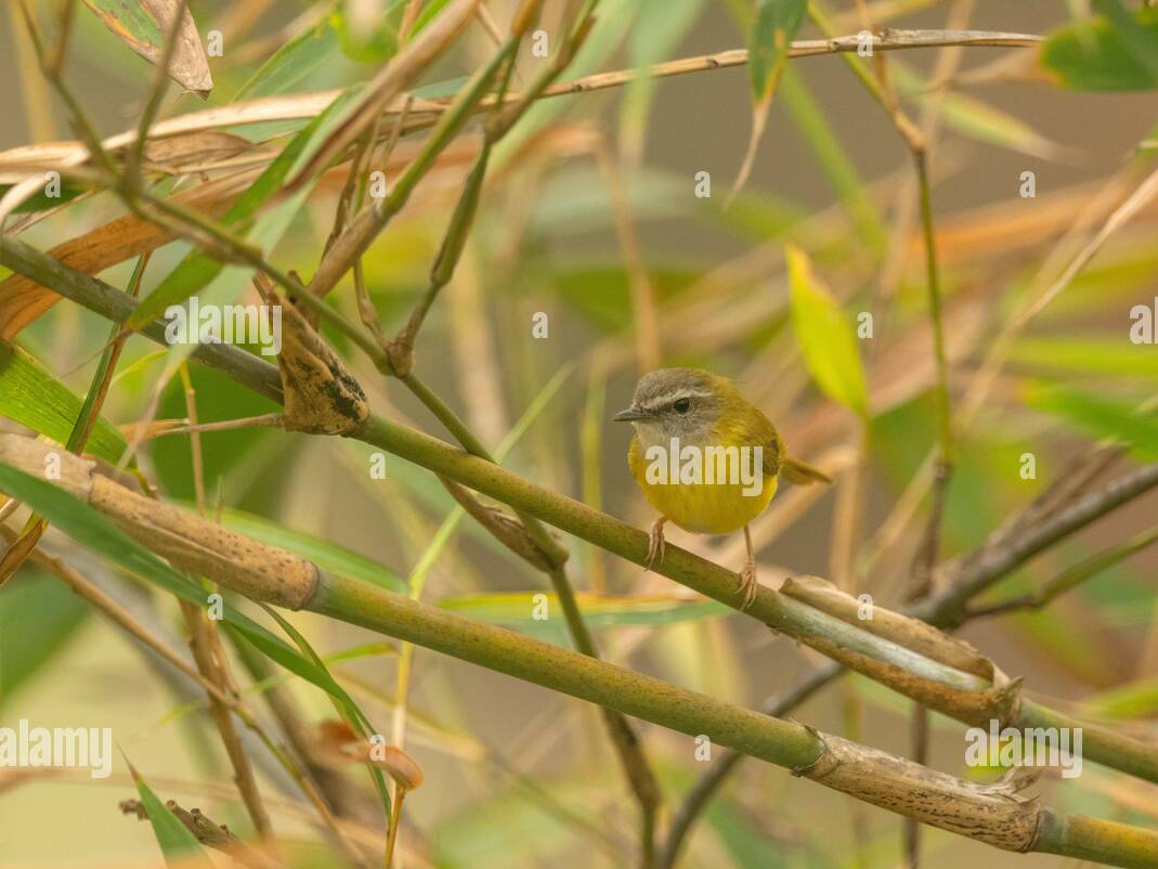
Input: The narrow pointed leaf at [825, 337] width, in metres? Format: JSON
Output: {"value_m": 0.016}
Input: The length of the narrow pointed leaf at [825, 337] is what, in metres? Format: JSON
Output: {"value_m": 0.057}
